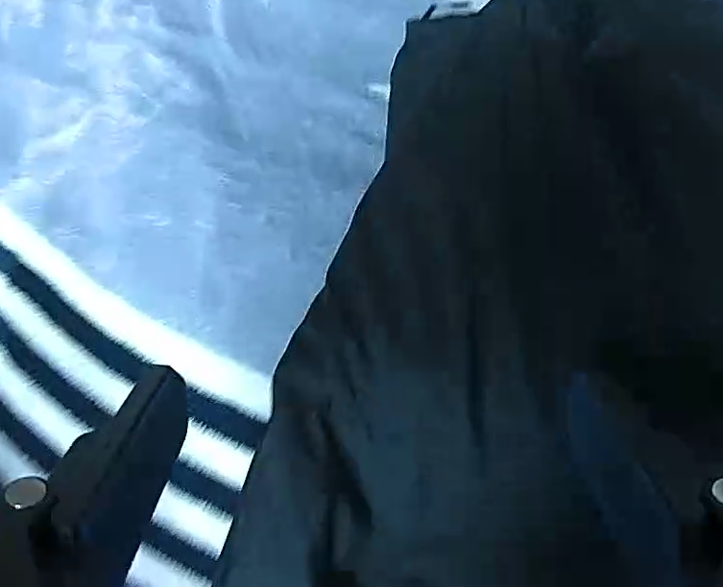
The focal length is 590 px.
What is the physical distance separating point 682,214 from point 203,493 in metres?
0.181

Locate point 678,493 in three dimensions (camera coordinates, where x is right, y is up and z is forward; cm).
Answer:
(4.6, -3.1, 7.5)

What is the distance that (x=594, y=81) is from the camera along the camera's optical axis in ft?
0.619

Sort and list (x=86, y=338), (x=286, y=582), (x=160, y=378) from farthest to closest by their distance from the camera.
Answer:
(x=86, y=338) → (x=286, y=582) → (x=160, y=378)

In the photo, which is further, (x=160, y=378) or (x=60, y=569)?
(x=160, y=378)

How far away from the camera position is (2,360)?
0.625 feet

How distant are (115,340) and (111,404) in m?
0.024

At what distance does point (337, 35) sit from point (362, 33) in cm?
1.3

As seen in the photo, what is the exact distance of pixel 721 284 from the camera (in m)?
0.161

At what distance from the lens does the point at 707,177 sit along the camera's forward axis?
0.170 m

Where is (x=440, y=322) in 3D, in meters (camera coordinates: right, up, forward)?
(0.023, -0.009, 0.174)

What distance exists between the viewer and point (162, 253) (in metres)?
0.215

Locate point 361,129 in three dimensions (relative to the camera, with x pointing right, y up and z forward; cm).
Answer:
(0.0, 7.1, 24.8)

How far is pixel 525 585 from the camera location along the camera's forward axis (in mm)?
156

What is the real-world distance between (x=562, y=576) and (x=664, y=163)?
0.135 m

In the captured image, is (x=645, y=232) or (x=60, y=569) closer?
(x=60, y=569)

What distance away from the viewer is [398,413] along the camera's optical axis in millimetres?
171

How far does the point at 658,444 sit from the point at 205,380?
0.151 meters

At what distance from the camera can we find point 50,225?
214mm

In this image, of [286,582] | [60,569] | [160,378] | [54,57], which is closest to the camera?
[60,569]

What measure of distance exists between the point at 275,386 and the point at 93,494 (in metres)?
0.113

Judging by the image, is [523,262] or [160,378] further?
[523,262]

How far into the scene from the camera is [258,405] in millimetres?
197
